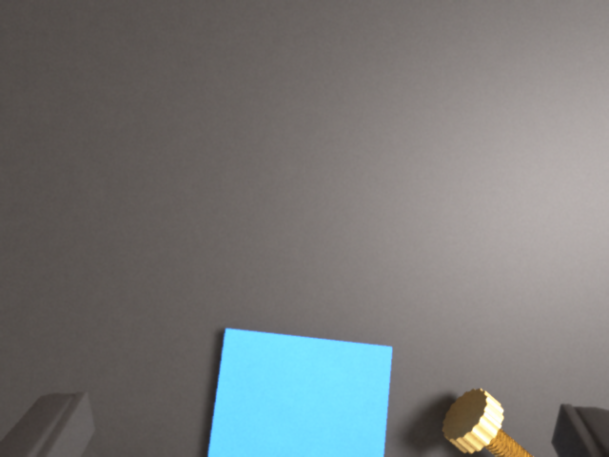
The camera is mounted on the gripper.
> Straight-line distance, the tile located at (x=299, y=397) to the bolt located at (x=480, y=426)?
Approximately 2.1 inches.
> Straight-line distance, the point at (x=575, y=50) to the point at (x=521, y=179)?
Approximately 2.4 inches.
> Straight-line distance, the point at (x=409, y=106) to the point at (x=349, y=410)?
Approximately 4.2 inches.
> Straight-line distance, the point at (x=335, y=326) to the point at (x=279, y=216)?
Approximately 1.6 inches.
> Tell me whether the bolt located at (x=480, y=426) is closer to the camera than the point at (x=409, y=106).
Yes.
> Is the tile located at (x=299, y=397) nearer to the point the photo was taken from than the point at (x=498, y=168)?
Yes.
